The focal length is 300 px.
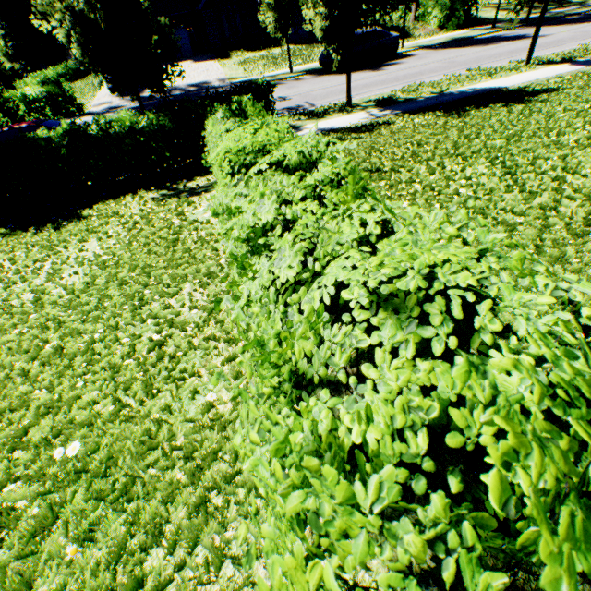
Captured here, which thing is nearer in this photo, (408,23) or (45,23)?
(45,23)

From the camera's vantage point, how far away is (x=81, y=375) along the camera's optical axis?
290 cm

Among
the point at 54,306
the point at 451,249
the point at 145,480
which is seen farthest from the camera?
the point at 54,306

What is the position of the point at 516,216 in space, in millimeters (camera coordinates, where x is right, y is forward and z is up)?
(2908, 3885, 1038)

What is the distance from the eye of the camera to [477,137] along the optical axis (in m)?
6.83

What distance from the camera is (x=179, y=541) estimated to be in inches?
59.2

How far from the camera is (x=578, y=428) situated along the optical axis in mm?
600

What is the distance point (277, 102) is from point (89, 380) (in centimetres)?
1592

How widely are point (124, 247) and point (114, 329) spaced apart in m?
2.54

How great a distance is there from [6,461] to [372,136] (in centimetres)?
999

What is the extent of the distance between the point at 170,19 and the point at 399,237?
40.2 metres

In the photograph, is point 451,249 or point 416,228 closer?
point 451,249

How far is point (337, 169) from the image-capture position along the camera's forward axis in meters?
2.30

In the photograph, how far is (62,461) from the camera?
2072mm

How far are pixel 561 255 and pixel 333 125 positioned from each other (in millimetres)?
9388

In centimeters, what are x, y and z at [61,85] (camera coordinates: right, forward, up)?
(-1501, 1895, 1347)

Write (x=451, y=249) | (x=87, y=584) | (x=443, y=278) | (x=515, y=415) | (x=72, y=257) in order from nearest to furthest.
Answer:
(x=515, y=415) → (x=443, y=278) → (x=451, y=249) → (x=87, y=584) → (x=72, y=257)

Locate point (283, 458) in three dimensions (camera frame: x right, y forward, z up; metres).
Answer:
(-0.05, 1.07, -0.59)

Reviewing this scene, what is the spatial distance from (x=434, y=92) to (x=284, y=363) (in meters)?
14.3

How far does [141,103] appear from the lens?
9992 mm

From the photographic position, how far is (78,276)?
4.59 metres

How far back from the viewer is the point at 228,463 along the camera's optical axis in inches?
72.6

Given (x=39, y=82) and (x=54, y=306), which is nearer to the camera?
(x=54, y=306)
